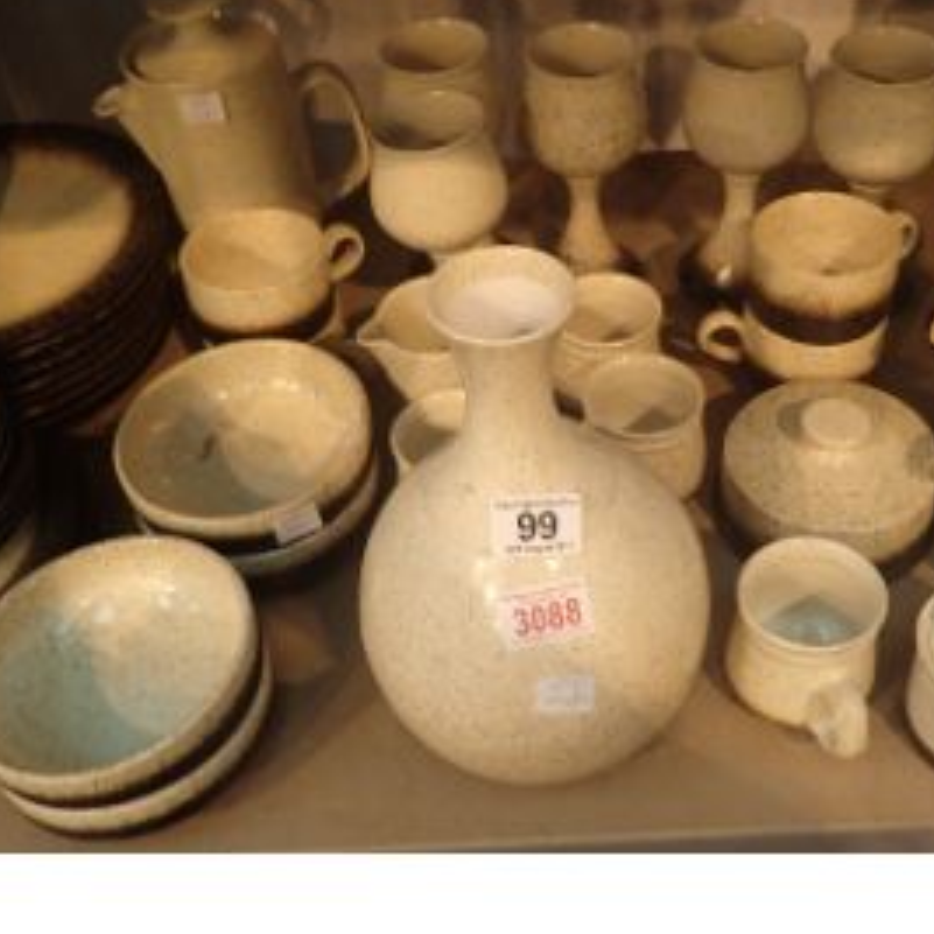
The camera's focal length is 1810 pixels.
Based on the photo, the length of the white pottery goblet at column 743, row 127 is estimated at 16cm.
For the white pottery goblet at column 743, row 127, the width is 7cm.
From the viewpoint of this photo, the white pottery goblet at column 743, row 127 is 108cm away.
